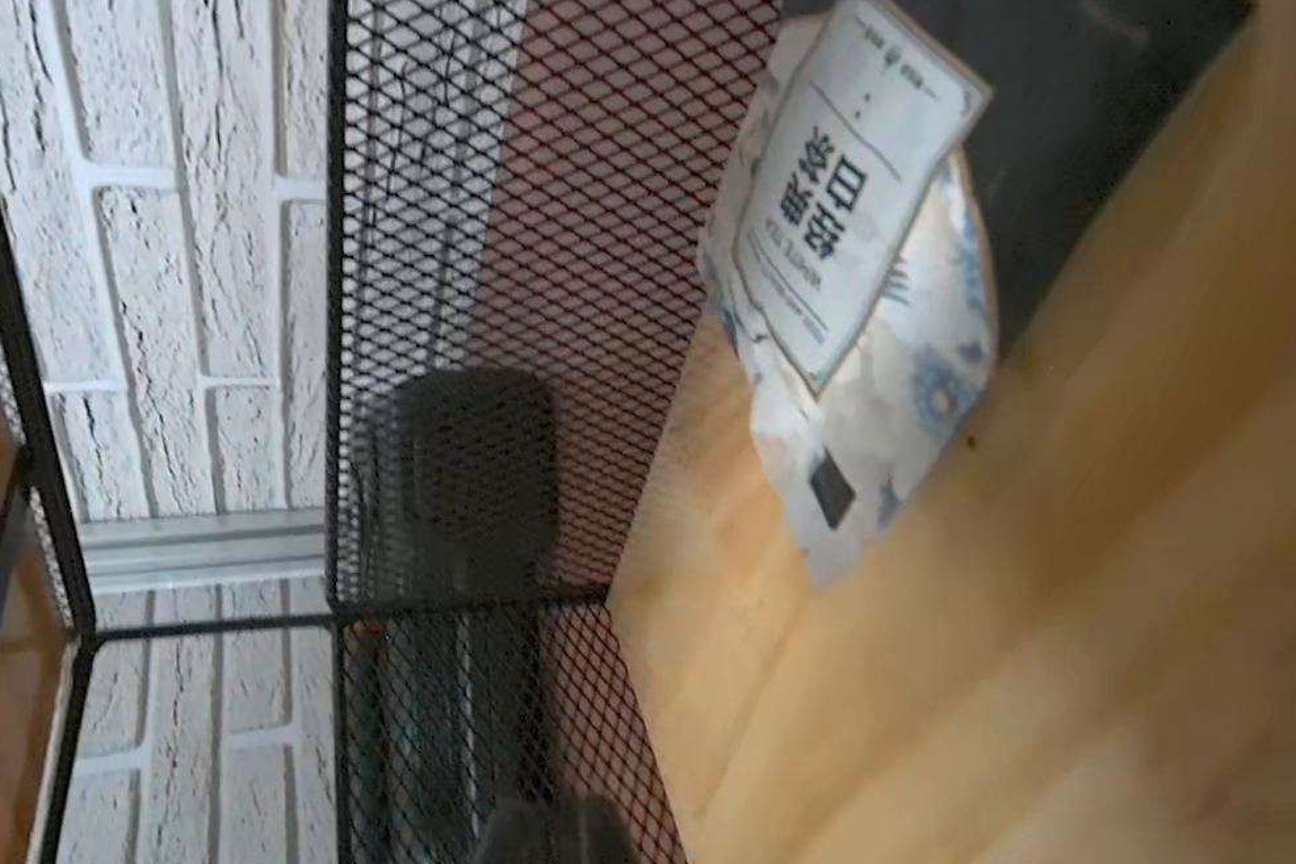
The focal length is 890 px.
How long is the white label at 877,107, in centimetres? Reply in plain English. The true length of the white label at 877,107, not its pixel size, is 5.0 centimetres.
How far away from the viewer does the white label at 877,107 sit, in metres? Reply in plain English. From the lens, the white label at 877,107 is about 0.124 metres away.
